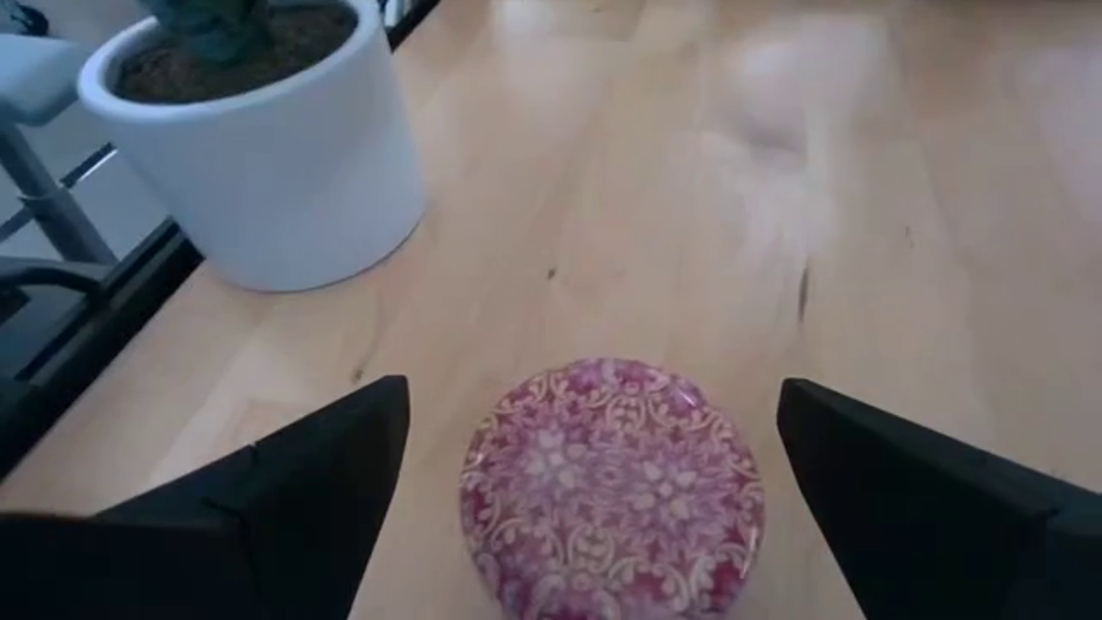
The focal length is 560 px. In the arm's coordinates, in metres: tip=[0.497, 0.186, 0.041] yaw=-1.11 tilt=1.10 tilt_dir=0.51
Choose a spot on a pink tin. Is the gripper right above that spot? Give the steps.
Pink tin: pixel (612, 488)
Where the gripper would land: (603, 436)
Gap right in the image ≈ 0.001 m
Gap up in the image ≈ -0.011 m
Image right, in the arm's axes = (cos(yaw), sin(yaw)) = (cos(-1.11), sin(-1.11)) = (0.445, -0.896)
Image up, in the arm's axes = (-sin(yaw), cos(yaw)) = (0.896, 0.445)
Move = gap right × image right + gap up × image up = 0.001 × (0.445, -0.896) + (-0.011) × (0.896, 0.445) = (-0.009, -0.006) m
Target = tip + move = (0.497, 0.186) + (-0.009, -0.006) = (0.488, 0.180) m
Length of the move = √((-0.009)² + (-0.006)²) = 0.011 m
Lined up (within 0.02 m)? 0.011 < 0.02, so yes
